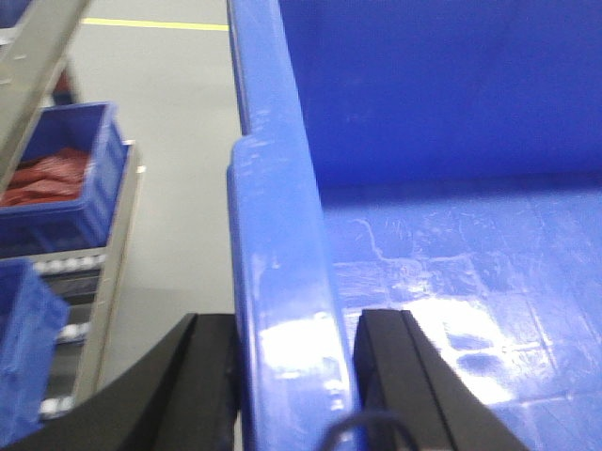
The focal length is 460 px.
<question>Estimate the camera's range to pixel (x=537, y=291). [mm] Number only.</question>
<answer>307</answer>
<question>What is the depth value of pixel (x=435, y=283) in mm? Number only.</question>
<answer>291</answer>
<question>Tell me how far into the scene pixel (x=253, y=266) sits, measured from the camera. [mm] Number only.</question>
<answer>110</answer>
<question>Can you tell how far pixel (x=411, y=36) is from the camera in mm? Number only.</question>
<answer>257</answer>
<question>distance from camera to pixel (x=263, y=219) in mm? Number only.</question>
<answer>99</answer>
<question>distance camera pixel (x=400, y=41)
[mm] Number only.</question>
<answer>253</answer>
<question>Depth to pixel (x=329, y=43), please. [mm] Number only.</question>
<answer>255</answer>
